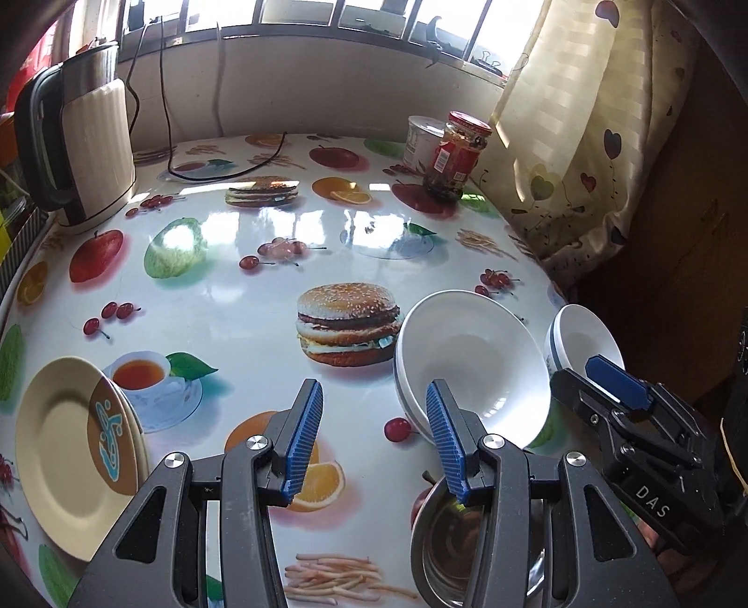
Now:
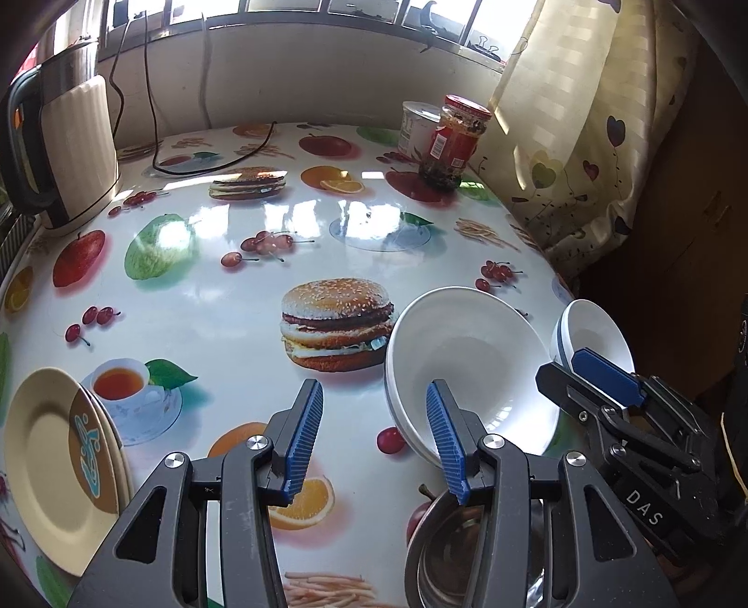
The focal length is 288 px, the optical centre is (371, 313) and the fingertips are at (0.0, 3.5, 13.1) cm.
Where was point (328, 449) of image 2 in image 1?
[339, 436]
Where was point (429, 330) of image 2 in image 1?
[435, 328]
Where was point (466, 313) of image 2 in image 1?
[468, 314]
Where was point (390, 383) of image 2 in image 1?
[401, 375]
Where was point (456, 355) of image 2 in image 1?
[459, 351]
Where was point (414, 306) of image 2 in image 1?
[420, 306]
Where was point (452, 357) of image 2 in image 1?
[456, 352]
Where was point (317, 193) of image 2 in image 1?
[328, 203]
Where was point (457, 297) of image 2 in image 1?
[460, 298]
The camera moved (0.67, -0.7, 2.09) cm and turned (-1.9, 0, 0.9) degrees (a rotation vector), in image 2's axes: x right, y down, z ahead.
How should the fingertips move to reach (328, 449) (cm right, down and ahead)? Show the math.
Same point in image 1: (339, 436)
Lens distortion: too large to triangulate
Depth by eye ≈ 16.7 cm
Right of the camera ≈ -2.8 cm
Down from the camera ≈ 8.6 cm
From the fingertips = (right, down, depth) - fingertips = (-2.8, 8.6, 16.7) - (0.0, 3.5, 13.1) = (-2.8, 5.1, 3.6) cm
Between the fingers? no
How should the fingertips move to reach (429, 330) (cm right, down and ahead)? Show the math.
Same point in image 1: (435, 328)
Lens distortion: small
Without the rotation = (435, 328) rotated by (1.9, 0, -0.9) degrees = (435, 317)
Parallax in y = 317 - 330 = -13 px
Pixels from centre = 317 - 313 = 4 px
Depth = (focal length * move down - pixels from centre * move ahead) / parallax = (288 * (-0.7) - 4 * 2.09) / (-13) = (-201.6 - 8.36) / (-13) = -209.96 / (-13) = 16.2 cm
Right of the camera = (x - centre x) * depth / focal length = (429 - 371) * 16.2 / 288 = 3.3 cm
Down from the camera = (y - centre y) * depth / focal length = (330 - 313) * 16.2 / 288 = 1.0 cm
From the fingertips = (right, down, depth) - fingertips = (3.3, 1.0, 16.2) - (0.0, 3.5, 13.1) = (3.3, -2.5, 3.1) cm
Between the fingers? no
